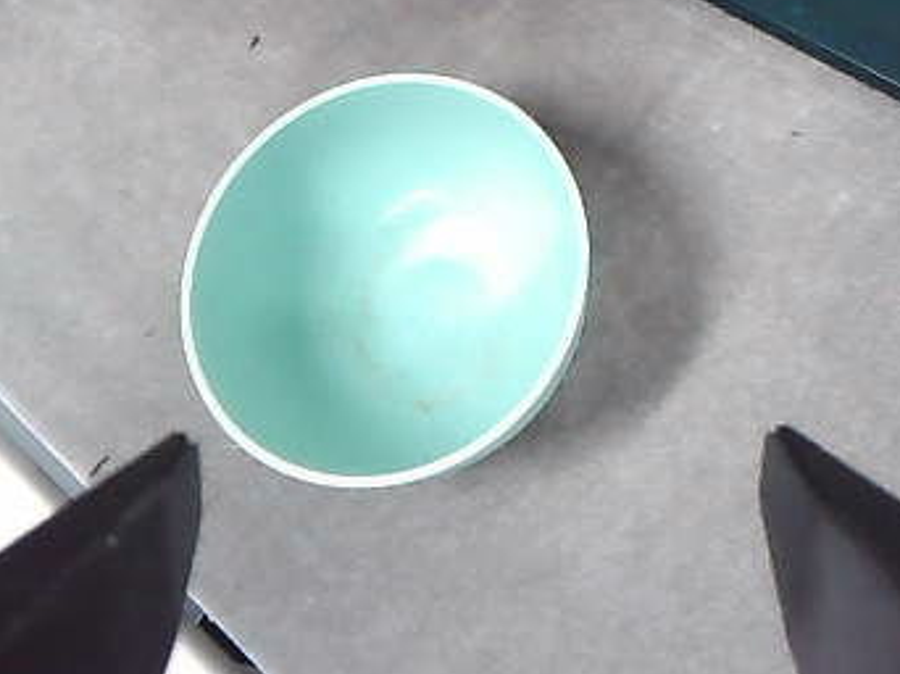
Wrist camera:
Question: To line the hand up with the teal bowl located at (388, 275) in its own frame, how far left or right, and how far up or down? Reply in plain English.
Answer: The gripper should go 0.029 m to the left and 0.093 m down.

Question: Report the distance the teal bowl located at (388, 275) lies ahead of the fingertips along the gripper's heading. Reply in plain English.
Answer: 0.242 m.

